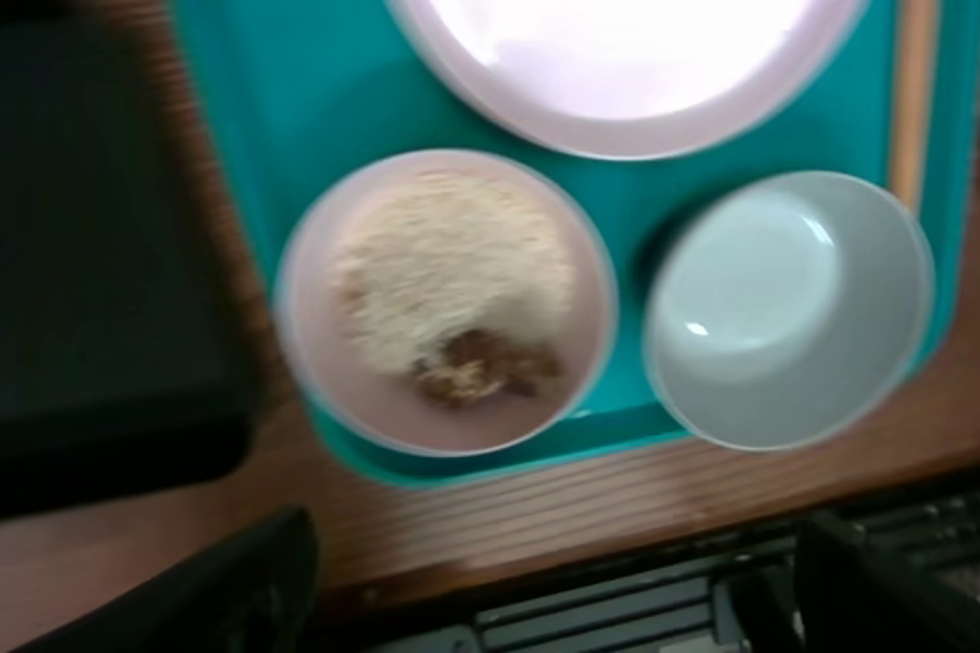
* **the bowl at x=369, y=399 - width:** 0.124 m
